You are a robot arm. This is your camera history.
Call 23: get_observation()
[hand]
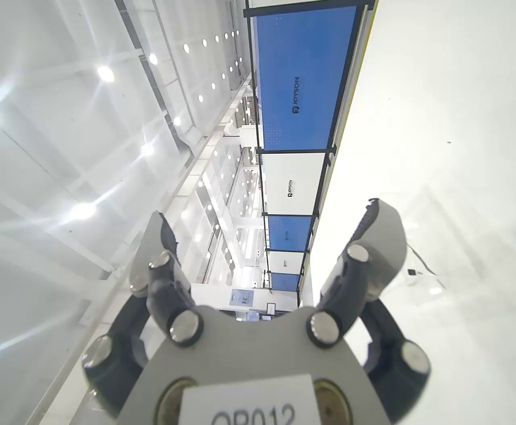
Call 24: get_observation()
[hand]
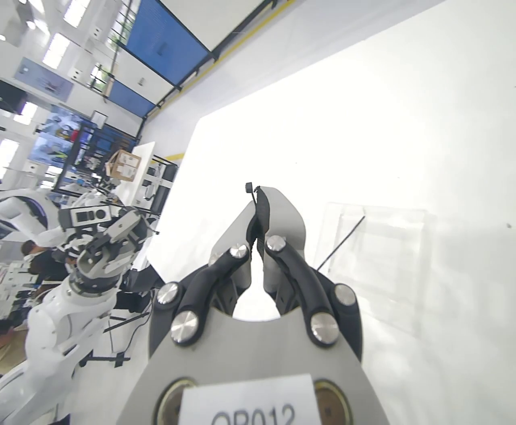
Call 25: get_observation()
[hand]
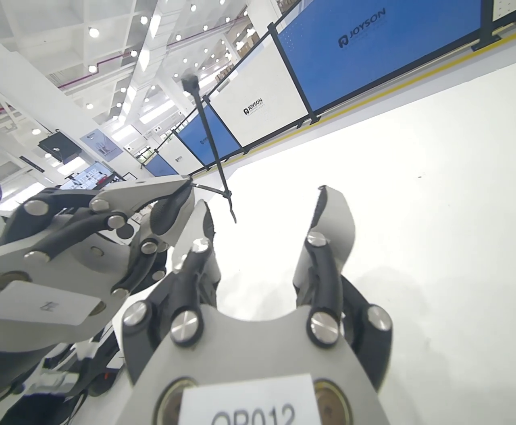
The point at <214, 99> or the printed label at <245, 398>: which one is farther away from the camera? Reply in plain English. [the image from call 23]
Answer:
The point at <214, 99> sits farther back.
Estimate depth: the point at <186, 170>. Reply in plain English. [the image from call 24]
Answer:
0.65 m.
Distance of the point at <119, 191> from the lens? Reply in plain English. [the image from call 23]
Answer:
The camera is 3.50 m from the point at <119, 191>.
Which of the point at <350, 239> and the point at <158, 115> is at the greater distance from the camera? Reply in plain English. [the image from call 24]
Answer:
The point at <158, 115> is further away.
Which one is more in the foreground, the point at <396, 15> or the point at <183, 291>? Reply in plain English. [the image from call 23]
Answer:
The point at <183, 291> is nearer.
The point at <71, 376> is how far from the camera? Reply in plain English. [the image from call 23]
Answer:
2.78 m or so.
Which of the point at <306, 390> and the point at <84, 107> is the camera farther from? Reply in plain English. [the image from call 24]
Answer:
Probably the point at <84, 107>.
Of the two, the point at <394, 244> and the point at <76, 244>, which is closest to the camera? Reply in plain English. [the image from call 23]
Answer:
It's the point at <394, 244>.
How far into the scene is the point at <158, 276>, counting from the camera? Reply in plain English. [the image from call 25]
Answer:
About 0.13 m.
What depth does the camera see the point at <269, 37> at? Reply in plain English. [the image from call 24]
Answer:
Maybe 1.76 m.
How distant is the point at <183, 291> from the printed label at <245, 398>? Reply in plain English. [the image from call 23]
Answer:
Estimated: 0.04 m.
